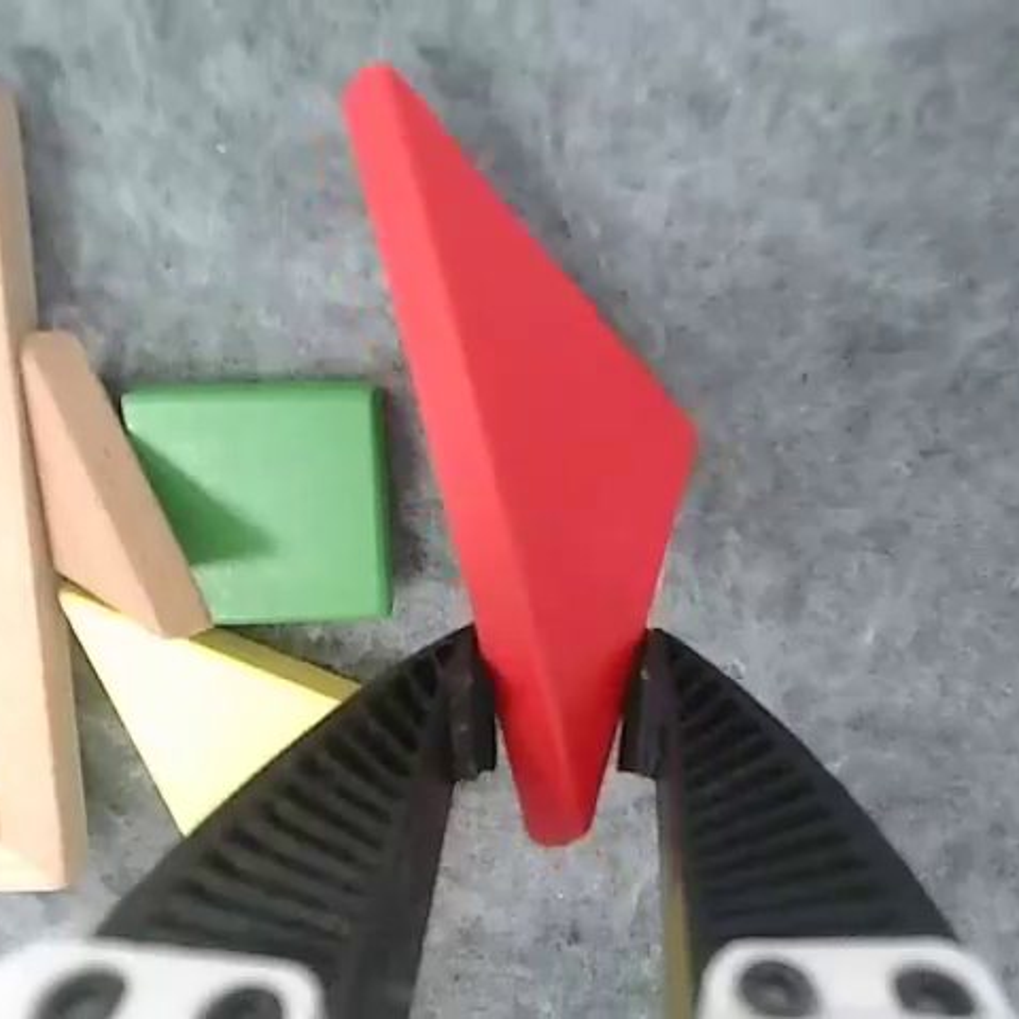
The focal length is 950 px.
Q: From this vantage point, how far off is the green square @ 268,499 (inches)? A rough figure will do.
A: 6 inches.
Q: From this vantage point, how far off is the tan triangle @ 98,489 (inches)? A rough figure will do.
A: 5 inches.
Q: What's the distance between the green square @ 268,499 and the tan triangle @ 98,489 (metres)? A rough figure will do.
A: 0.02 metres.
